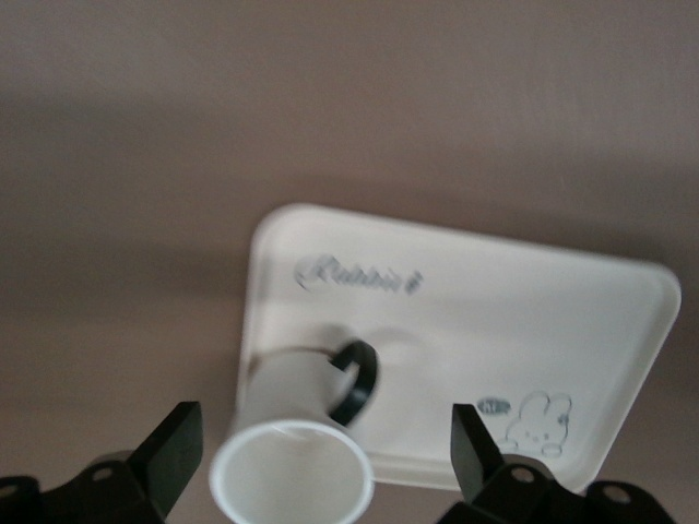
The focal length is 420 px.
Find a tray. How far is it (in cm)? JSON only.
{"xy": [542, 335], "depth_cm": 31.4}
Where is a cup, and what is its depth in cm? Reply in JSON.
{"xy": [289, 466], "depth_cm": 30.6}
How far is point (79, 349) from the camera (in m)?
0.31
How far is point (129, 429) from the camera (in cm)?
33.8
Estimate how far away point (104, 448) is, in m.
0.34
